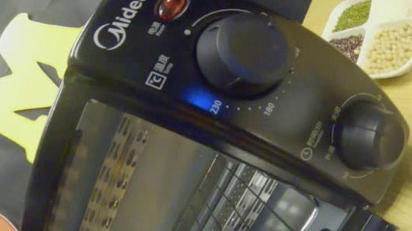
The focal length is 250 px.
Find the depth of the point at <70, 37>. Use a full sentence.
In camera coordinates, the point at <70, 37> has a depth of 457 millimetres.
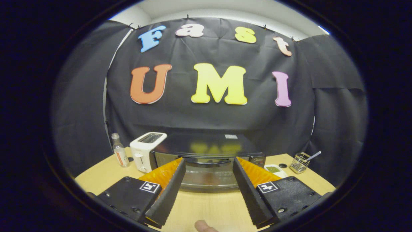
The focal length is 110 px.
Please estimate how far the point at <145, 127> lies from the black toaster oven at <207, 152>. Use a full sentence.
In the real scene, the point at <145, 127> and the black toaster oven at <207, 152> are separated by 528 millimetres, point to point.
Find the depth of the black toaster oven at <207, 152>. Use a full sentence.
The black toaster oven at <207, 152> has a depth from the camera of 272 millimetres.
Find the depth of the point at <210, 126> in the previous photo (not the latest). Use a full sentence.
The range from the camera to the point at <210, 126> in the previous photo (not the latest) is 92 millimetres.
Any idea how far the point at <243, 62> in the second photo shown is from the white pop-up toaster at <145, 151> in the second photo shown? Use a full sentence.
The distance of the point at <243, 62> in the second photo shown from the white pop-up toaster at <145, 151> in the second photo shown is about 807 millimetres.
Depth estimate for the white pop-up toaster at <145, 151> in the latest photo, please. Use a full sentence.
The range from the camera to the white pop-up toaster at <145, 151> in the latest photo is 325 millimetres.
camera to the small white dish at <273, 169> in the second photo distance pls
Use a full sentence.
The small white dish at <273, 169> in the second photo sits 368 millimetres from the camera.
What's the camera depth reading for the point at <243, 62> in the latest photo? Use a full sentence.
The z-distance from the camera to the point at <243, 62> in the latest photo is 623 millimetres.
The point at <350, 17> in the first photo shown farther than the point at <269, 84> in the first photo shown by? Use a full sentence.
Subtracting the depth of the point at <269, 84> in the first photo shown from that of the point at <350, 17> in the first photo shown gives 155 millimetres.
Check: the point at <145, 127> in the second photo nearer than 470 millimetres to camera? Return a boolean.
false
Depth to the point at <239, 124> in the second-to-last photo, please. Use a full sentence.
The point at <239, 124> in the second-to-last photo has a depth from the camera of 88 millimetres.
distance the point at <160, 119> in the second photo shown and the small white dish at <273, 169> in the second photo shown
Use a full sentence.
Taking depth into account, the point at <160, 119> in the second photo shown and the small white dish at <273, 169> in the second photo shown are 704 millimetres apart.
